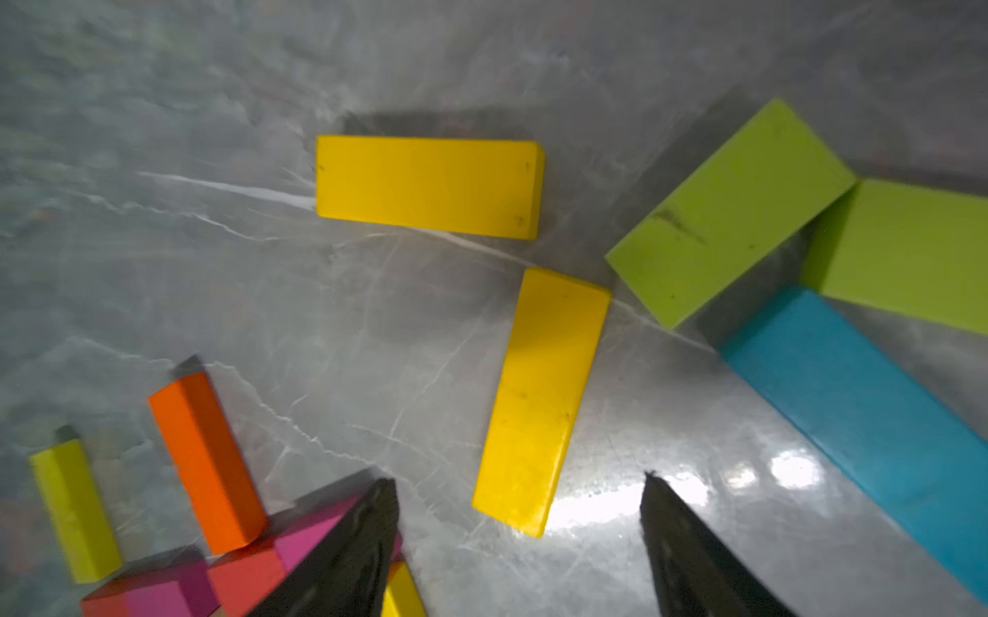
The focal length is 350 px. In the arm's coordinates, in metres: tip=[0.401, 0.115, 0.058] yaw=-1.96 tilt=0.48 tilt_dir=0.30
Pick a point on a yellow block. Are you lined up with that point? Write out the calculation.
Yellow block: at (561, 311)
Where the gripper would land: (535, 444)
Error right in the picture ≈ 0.007 m
Error up in the picture ≈ 0.045 m
Picture right, in the arm's axes = (cos(yaw), sin(yaw)) = (cos(-1.96), sin(-1.96)) = (-0.379, -0.925)
Picture up, in the arm's axes = (-sin(yaw), cos(yaw)) = (0.925, -0.379)
Move = error right × picture right + error up × picture up = 0.007 × (-0.379, -0.925) + 0.045 × (0.925, -0.379) = (0.039, -0.024) m
New position = tip + move = (0.401, 0.115) + (0.039, -0.024) = (0.440, 0.091) m
Length of the move = √(0.039² + (-0.024)²) = 0.046 m
Lined up (within 0.02 m)? 0.046 ≥ 0.02, so no
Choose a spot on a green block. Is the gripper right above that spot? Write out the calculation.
Green block: at (773, 176)
Where the gripper would land: (535, 444)
Error right in the picture ≈ 0.066 m
Error up in the picture ≈ 0.083 m
Picture right, in the arm's axes = (cos(yaw), sin(yaw)) = (cos(-1.96), sin(-1.96)) = (-0.379, -0.925)
Picture up, in the arm's axes = (-sin(yaw), cos(yaw)) = (0.925, -0.379)
Move = error right × picture right + error up × picture up = 0.066 × (-0.379, -0.925) + 0.083 × (0.925, -0.379) = (0.052, -0.093) m
New position = tip + move = (0.401, 0.115) + (0.052, -0.093) = (0.453, 0.022) m
Length of the move = √(0.052² + (-0.093)²) = 0.107 m
Lined up (within 0.02 m)? 0.107 ≥ 0.02, so no
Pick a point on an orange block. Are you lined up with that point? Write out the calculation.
Orange block: at (187, 410)
Where the gripper would land: (535, 444)
Error right in the picture ≈ -0.188 m
Error up in the picture ≈ -0.012 m (as if seen from straight overhead; perspective puts the point's pixel above the landing spot)
Picture right, in the arm's axes = (cos(yaw), sin(yaw)) = (cos(-1.96), sin(-1.96)) = (-0.379, -0.925)
Picture up, in the arm's axes = (-sin(yaw), cos(yaw)) = (0.925, -0.379)
Move = error right × picture right + error up × picture up = -0.188 × (-0.379, -0.925) + (-0.012) × (0.925, -0.379) = (0.060, 0.178) m
New position = tip + move = (0.401, 0.115) + (0.060, 0.178) = (0.461, 0.293) m
Length of the move = √(0.060² + 0.178²) = 0.188 m
Lined up (within 0.02 m)? 0.188 ≥ 0.02, so no
